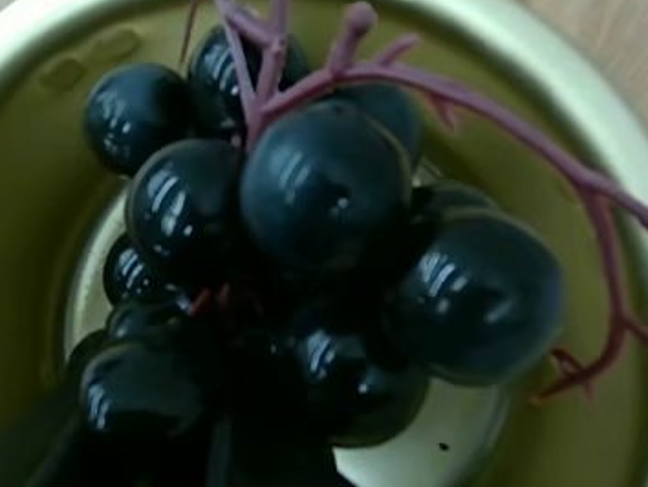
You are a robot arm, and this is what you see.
Is the spot at pixel (63,43) in front of the spot at pixel (96,262), as seen from the camera?
(a) Yes
(b) No
(a)
quick q: the spot at pixel (414,24) under 10 inches from the cam?
(a) No
(b) Yes
(b)
At what distance from the camera does the spot at pixel (594,163) appear?
(a) 4.9 inches
(b) 8.1 inches
(c) 13.5 inches
(a)
Depth-wise, the spot at pixel (79,171) or the spot at pixel (140,39): which comes first?
(a) the spot at pixel (79,171)
(b) the spot at pixel (140,39)
(b)
